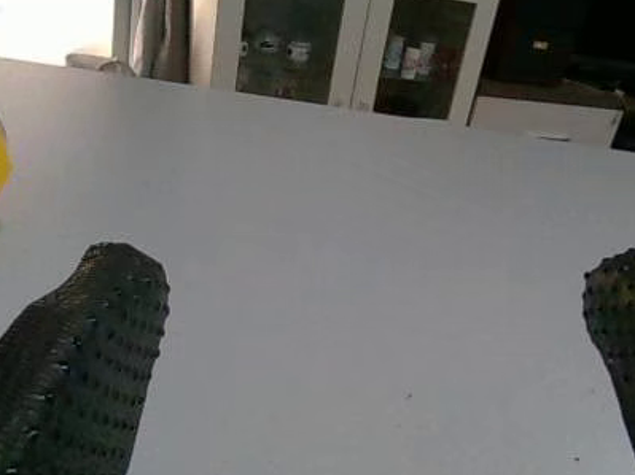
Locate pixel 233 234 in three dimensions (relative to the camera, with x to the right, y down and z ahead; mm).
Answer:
(-52, -2, 396)

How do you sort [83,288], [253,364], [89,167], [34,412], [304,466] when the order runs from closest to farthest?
[34,412], [83,288], [304,466], [253,364], [89,167]

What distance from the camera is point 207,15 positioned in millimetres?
1306

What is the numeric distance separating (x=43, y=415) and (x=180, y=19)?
1493 mm

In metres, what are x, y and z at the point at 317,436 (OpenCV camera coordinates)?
(0.000, 0.076, 0.248)

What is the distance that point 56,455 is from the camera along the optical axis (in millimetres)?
67

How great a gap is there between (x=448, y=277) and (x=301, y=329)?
0.117m

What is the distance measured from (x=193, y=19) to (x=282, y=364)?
4.176ft

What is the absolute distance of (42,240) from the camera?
0.352 meters

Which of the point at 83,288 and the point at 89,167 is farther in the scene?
the point at 89,167

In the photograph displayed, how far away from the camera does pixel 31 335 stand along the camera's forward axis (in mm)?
74

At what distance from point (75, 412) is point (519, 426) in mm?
238

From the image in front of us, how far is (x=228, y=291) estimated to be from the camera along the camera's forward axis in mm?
334

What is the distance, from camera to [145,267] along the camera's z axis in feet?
0.320

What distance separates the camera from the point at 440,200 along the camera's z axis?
507 millimetres

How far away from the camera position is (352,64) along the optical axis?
54.85 inches

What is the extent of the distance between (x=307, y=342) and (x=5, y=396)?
24.2 centimetres

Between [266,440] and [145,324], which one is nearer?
[145,324]

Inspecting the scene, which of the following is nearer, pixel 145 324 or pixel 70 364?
pixel 70 364

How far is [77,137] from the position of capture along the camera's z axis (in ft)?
1.645

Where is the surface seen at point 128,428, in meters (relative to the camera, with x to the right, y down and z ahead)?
(-0.025, 0.025, 0.085)

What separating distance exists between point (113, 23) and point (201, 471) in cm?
152.7

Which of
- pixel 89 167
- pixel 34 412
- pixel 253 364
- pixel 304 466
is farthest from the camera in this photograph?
pixel 89 167
